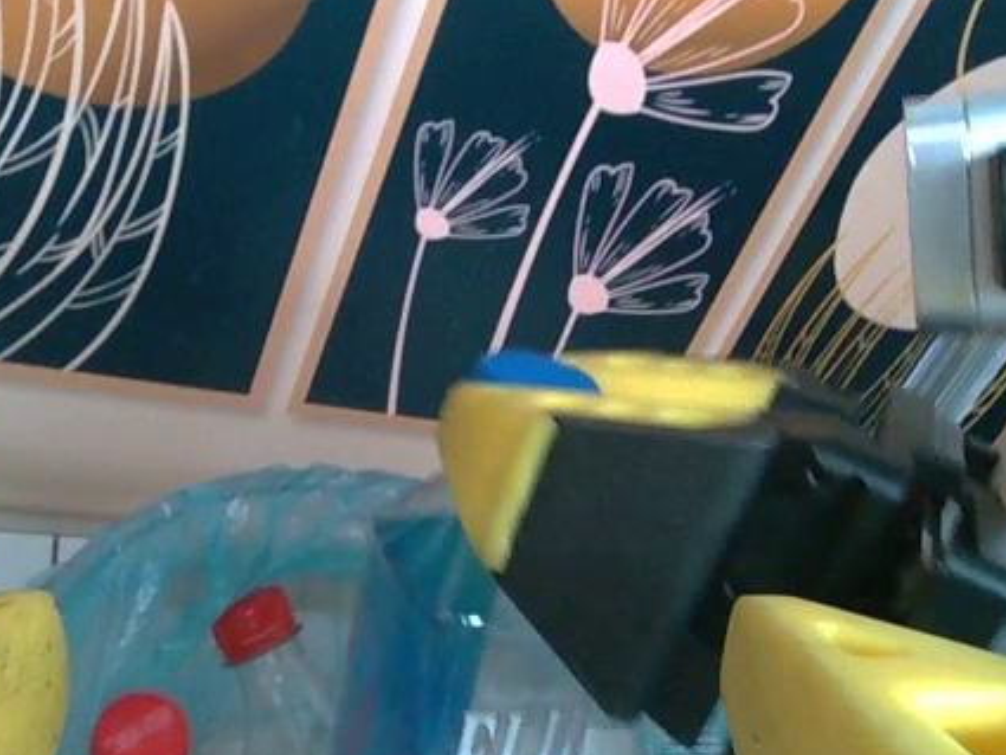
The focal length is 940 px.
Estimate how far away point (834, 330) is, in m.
0.814
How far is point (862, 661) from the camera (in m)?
0.075
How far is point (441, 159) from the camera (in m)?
0.639
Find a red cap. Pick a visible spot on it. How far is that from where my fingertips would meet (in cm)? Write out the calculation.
Where the fingertips would meet: pixel (395, 639), depth ~ 9.4 cm
Red cap: pixel (140, 741), depth ~ 28.4 cm
Ahead = object depth - fingertip depth = 28.4 - 9.4 = 19.0 cm
Right of the fingertips ~ -7.5 cm
Down from the fingertips ~ 10.1 cm
Straight-line distance = sqrt(ahead**2 + right**2 + down**2) = sqrt(19.0**2 + (-7.5)**2 + 10.1**2) = 22.8 cm
